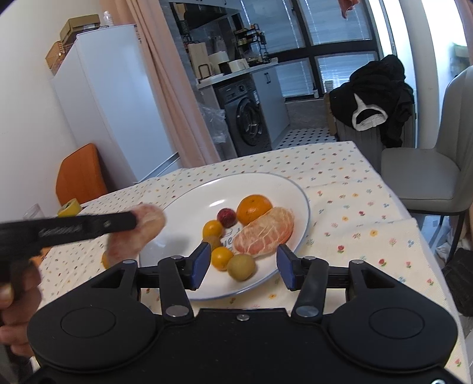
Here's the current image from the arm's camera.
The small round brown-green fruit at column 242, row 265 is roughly 2.5 centimetres across.
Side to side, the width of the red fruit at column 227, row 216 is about 2.5 centimetres.
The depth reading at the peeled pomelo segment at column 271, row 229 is 22.2 centimetres.
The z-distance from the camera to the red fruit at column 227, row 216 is 27.9 centimetres.
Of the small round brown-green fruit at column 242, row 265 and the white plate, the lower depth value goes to the small round brown-green fruit.
